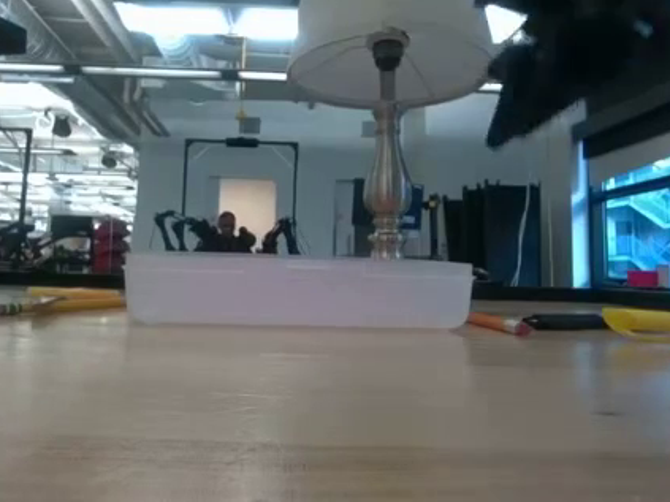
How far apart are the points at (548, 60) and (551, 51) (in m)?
0.006
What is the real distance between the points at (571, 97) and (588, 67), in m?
0.023
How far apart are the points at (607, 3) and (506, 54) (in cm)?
12.5
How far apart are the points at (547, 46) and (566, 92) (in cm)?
3.3
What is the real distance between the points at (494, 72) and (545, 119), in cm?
9.9
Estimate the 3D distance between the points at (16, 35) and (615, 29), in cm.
44.2
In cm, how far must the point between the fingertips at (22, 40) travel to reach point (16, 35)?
1.4
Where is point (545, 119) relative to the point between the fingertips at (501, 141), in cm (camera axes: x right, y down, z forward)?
1.7, -1.1, -3.1
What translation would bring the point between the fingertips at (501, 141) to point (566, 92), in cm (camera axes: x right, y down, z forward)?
2.9, -2.8, -3.6
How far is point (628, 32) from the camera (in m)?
0.326
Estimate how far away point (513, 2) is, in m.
0.388
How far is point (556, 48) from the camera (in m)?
0.338
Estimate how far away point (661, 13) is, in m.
0.289
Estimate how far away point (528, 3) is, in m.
0.385
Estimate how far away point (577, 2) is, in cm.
31.5
